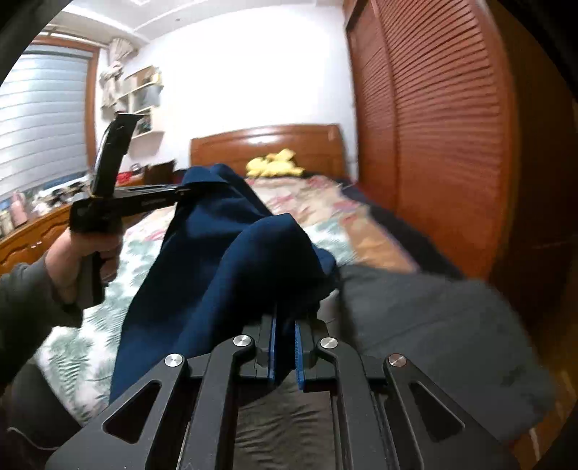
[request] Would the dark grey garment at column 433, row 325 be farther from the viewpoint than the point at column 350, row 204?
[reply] no
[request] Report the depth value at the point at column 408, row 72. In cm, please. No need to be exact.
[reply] around 60 centimetres
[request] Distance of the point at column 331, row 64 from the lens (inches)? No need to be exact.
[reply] around 64 inches
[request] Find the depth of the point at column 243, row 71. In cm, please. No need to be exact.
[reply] around 173 centimetres
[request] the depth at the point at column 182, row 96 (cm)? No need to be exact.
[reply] around 184 centimetres
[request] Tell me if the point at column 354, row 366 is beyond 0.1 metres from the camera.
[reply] no
